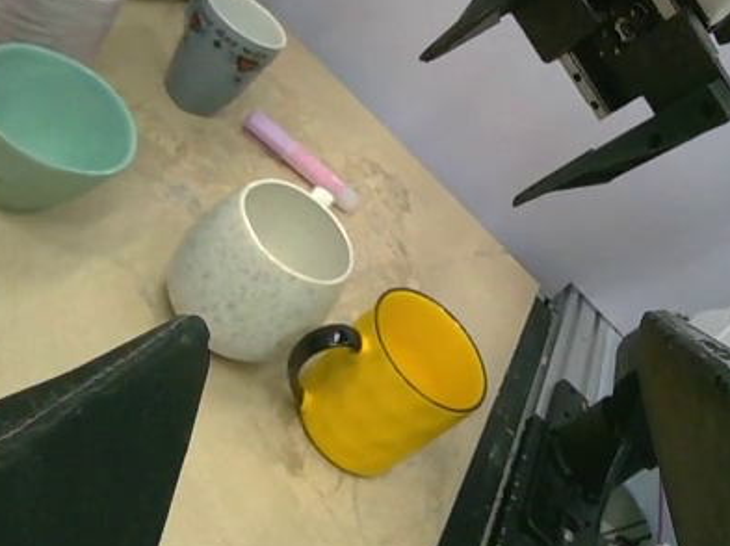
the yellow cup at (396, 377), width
4.6 inches
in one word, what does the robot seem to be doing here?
grasping
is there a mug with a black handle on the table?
yes, there's a mug with a black handle on the table.
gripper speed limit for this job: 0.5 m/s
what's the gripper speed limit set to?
0.5 m/s
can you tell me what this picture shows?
a gripper's dark fingers are over a beige tabletop holding a yellow mug, a speckled pale cup, a green bowl, a grey patterned cup and a pink and purple tube, with another robot gripper in the background.
